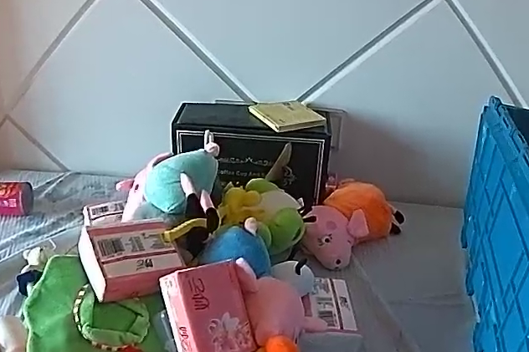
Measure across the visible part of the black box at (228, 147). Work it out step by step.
Actual size ≈ 28.5 cm
Endpoints: (171, 139), (329, 161)
Size in pixels = √((329 − 171)² + (161 − 139)²) = 160 px
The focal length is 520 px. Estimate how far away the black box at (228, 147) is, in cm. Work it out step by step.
Distance = focal length × actual size / size in pixels = 520 × 28.5 / 160 = 92.6 cm
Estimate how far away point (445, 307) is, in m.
0.777
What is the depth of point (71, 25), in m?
0.958
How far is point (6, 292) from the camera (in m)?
0.806
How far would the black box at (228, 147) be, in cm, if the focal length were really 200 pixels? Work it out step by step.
Distance = focal length × actual size / size in pixels = 200 × 28.5 / 160 = 35.6 cm
